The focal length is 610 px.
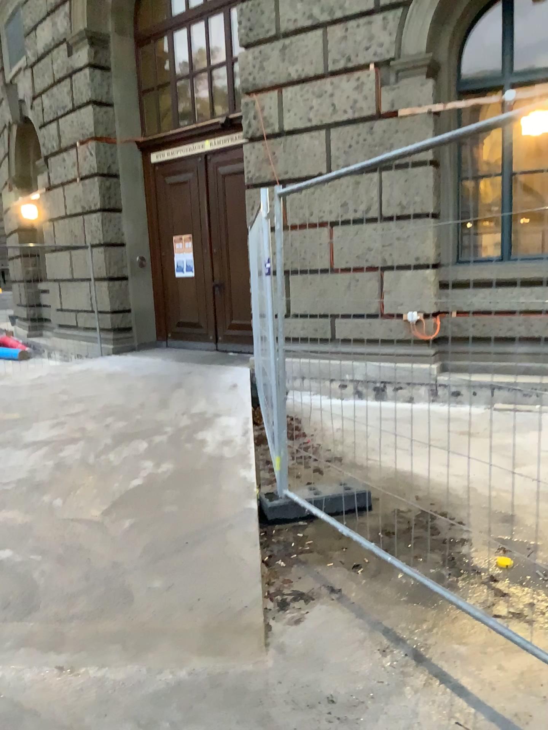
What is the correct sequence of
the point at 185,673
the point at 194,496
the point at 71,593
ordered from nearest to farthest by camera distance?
the point at 185,673, the point at 71,593, the point at 194,496

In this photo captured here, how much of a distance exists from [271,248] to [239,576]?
71.3 inches

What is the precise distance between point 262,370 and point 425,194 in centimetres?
167

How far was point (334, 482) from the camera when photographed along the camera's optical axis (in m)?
3.68

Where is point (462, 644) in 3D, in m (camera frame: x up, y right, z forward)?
(-1.13, 0.74, 2.37)

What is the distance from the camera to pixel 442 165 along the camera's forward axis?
90.1 inches

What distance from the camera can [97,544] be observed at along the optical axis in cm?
321

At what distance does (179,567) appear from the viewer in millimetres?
2975

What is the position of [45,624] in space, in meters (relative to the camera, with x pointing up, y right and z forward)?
(-1.12, -0.95, 2.54)

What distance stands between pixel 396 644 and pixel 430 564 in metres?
0.51

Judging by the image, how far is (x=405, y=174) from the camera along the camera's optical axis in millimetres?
2465

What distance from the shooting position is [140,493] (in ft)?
12.7

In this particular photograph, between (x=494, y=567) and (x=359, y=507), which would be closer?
(x=494, y=567)

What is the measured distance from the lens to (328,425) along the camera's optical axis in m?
3.21

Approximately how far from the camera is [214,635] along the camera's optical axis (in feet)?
8.03

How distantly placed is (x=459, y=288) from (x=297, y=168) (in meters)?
1.37

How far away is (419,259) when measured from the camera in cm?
246

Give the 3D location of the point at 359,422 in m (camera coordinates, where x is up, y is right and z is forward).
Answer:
(-0.32, 0.42, 2.96)

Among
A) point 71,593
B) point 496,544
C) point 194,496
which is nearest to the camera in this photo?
point 71,593

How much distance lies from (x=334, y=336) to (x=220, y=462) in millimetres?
1716

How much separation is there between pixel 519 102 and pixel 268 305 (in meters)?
1.92

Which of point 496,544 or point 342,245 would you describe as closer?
point 342,245

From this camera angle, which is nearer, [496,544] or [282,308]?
[496,544]
